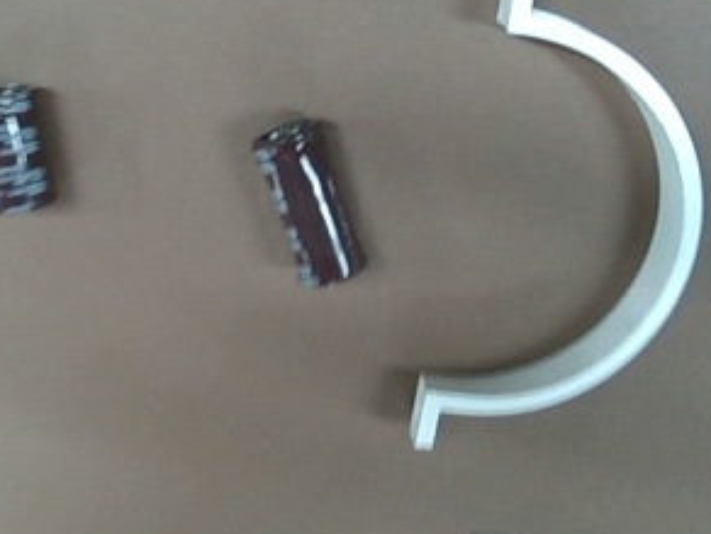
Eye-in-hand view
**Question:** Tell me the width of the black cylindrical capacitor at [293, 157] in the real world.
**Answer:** about 25 mm

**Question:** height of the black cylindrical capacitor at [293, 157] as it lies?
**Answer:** about 25 mm

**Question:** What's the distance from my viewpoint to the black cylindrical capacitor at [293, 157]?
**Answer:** about 362 mm

